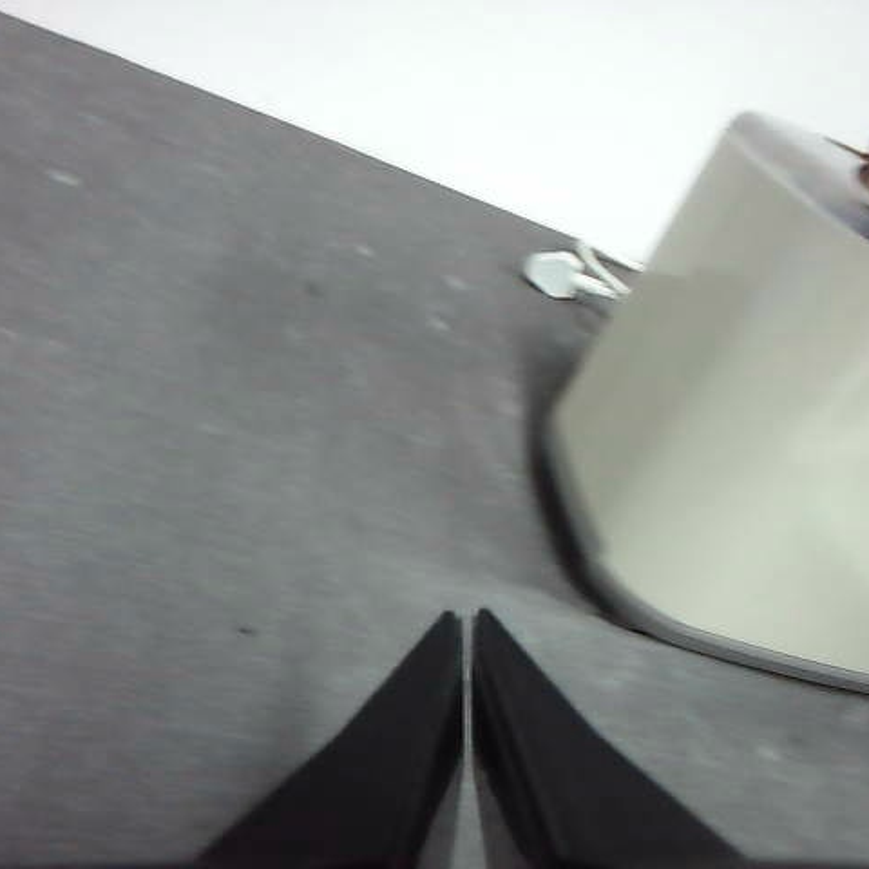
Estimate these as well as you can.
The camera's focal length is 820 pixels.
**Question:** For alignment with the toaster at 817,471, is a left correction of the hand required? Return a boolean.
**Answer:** false

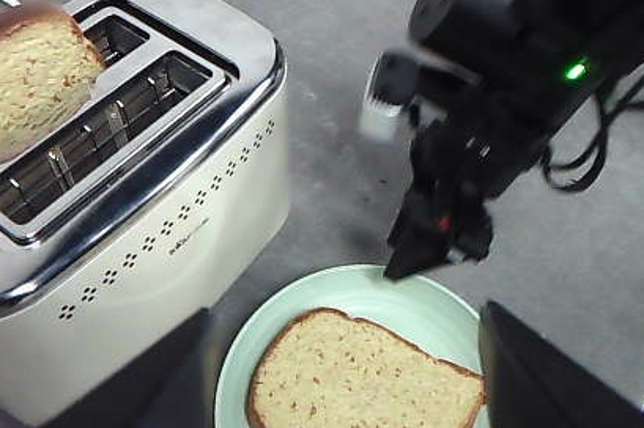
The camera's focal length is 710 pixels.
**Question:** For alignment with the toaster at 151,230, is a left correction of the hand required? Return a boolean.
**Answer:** true

